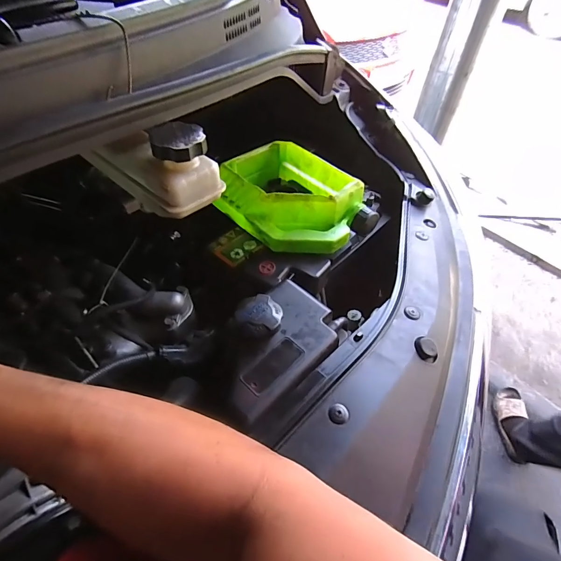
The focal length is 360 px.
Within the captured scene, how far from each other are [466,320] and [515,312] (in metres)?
1.748

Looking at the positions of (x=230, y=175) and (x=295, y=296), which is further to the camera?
(x=230, y=175)

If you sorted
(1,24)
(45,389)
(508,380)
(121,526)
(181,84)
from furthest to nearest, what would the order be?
(508,380)
(181,84)
(1,24)
(45,389)
(121,526)

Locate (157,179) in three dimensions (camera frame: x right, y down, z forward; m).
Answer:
(-0.143, -0.118, 0.420)

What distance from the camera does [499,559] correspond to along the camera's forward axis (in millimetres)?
522

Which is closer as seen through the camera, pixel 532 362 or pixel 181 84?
pixel 181 84

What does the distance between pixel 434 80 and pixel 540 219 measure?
1.449 meters

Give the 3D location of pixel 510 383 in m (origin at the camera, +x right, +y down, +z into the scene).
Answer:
(1.009, 0.451, 1.582)

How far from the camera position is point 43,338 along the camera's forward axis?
510mm

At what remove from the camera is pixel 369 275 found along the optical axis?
2.074 feet

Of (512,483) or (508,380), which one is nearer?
(512,483)

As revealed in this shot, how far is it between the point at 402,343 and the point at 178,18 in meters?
0.456

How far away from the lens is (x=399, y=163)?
64.7 centimetres

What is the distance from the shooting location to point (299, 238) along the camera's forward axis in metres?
0.479

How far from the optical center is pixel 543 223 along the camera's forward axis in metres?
2.200

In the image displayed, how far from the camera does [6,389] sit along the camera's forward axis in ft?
0.820

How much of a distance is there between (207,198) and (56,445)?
29.1 centimetres

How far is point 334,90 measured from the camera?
68.9 cm

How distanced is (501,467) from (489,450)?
0.237 feet

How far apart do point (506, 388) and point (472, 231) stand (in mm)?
1004

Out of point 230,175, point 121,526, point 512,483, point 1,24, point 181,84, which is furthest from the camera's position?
point 512,483

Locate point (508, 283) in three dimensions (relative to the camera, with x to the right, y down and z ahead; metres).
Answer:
(1.248, 0.017, 1.980)

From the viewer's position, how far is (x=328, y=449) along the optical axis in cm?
31.2
